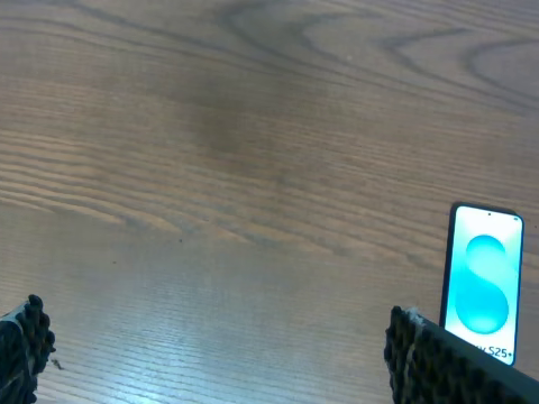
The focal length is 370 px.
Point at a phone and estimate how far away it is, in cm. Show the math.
Pixel: (483, 259)
Endpoints: (443, 281), (518, 285)
Apparent size = sqrt((518 - 443)^2 + (285 - 281)^2) = 75 px
Physical size ≈ 7.8 cm
Depth = focal length * physical size / apparent size = 370 * 7.8 / 75 = 38.5 cm
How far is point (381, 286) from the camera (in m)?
0.380
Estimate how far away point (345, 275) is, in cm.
38.1
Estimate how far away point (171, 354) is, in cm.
36.4
